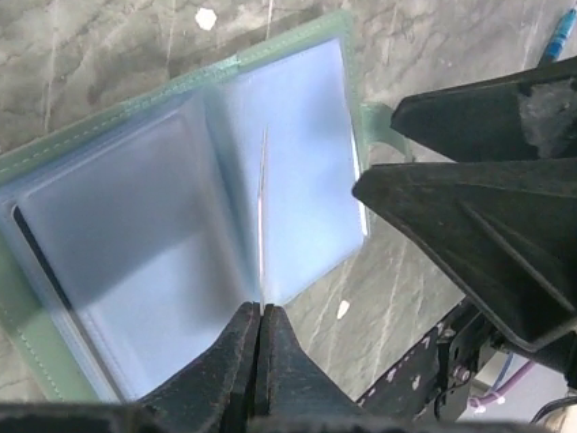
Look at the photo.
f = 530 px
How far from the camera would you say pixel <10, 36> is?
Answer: 13.4 centimetres
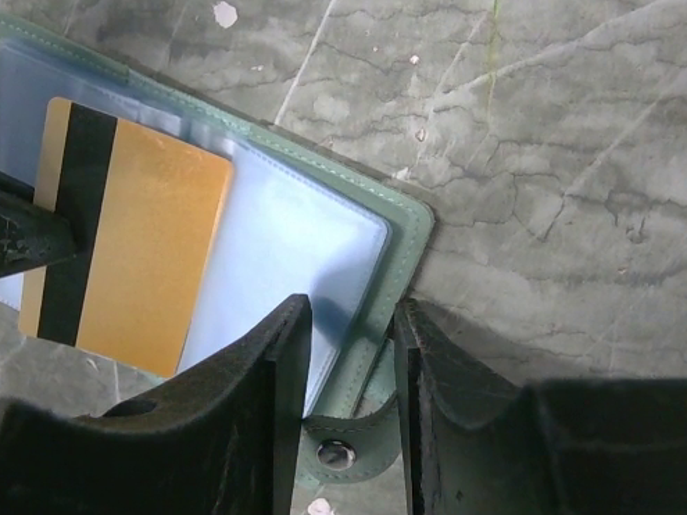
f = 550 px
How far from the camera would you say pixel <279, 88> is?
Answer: 14.8 centimetres
